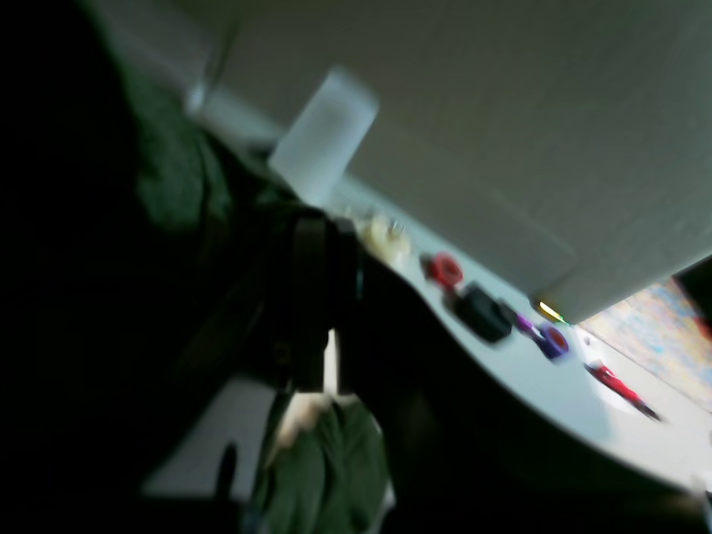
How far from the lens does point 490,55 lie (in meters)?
0.44

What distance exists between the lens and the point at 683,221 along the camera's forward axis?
21.21 inches

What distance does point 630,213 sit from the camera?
54.0 centimetres

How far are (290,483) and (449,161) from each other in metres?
0.41

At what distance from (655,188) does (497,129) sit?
0.21m

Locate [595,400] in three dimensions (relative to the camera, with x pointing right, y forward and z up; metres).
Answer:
(0.330, 0.590, -0.186)

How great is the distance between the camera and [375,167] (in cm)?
53.8

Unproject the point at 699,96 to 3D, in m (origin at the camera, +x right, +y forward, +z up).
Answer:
(0.353, 0.445, 0.177)

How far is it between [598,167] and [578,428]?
1.043ft

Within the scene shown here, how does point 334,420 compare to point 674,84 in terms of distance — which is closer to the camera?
point 334,420

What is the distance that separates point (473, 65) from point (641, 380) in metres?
0.59

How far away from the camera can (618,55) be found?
428 mm

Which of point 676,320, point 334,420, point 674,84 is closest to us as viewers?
point 334,420

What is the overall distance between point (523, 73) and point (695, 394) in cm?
73.0

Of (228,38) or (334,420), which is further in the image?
(228,38)

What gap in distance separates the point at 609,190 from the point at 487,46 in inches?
9.35

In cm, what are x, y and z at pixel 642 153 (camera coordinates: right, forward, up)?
(32.5, 49.0, 12.9)

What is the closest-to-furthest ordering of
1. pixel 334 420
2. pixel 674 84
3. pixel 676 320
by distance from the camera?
pixel 334 420 → pixel 674 84 → pixel 676 320

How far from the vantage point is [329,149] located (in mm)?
385

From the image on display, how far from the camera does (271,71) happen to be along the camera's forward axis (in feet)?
1.54

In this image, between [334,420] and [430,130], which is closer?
[334,420]

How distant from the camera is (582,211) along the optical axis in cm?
54.6

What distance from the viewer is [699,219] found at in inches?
20.99
